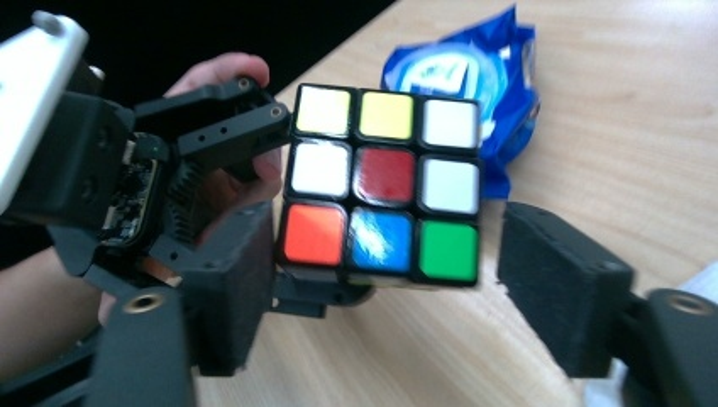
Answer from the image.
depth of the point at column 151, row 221 approx. 5.8 in
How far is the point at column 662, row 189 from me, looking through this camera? approx. 7.6 in
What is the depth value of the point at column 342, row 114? approx. 4.8 in
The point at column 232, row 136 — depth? approx. 6.1 in
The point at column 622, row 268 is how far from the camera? approx. 2.6 in
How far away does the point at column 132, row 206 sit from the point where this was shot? approx. 5.7 in
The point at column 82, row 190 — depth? approx. 5.1 in
